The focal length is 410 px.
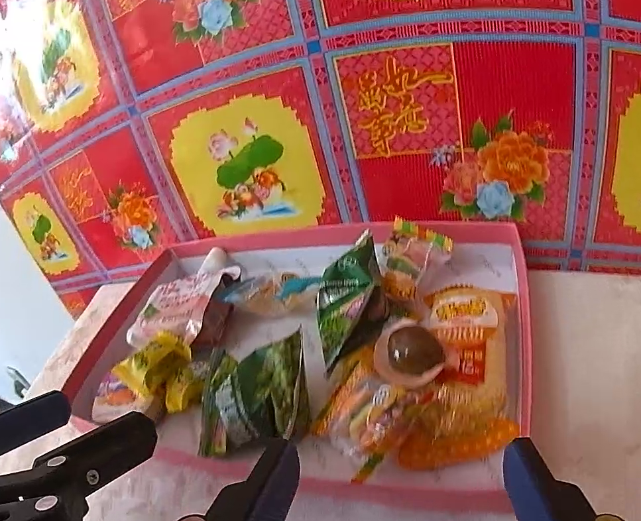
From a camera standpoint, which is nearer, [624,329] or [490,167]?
[624,329]

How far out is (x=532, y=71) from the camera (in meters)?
0.176

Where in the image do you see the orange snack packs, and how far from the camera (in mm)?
(456, 379), 161 mm

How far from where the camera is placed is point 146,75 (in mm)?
247

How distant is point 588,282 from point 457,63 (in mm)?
154

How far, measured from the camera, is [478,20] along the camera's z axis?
0.561 feet

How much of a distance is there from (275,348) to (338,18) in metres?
0.177

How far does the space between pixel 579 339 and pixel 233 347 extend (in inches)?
8.12

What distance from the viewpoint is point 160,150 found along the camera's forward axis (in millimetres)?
284

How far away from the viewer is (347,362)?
0.196m

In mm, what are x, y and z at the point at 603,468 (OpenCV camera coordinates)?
(117, 84, 123)

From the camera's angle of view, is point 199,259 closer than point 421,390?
No

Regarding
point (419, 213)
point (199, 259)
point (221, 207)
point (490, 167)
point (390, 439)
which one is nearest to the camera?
point (390, 439)

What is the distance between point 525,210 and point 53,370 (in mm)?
398

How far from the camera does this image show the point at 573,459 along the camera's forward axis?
0.434 ft

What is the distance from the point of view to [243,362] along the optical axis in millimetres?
195

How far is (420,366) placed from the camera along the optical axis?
0.161 metres

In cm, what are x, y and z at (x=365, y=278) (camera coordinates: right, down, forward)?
(2.4, 0.9, 21.7)
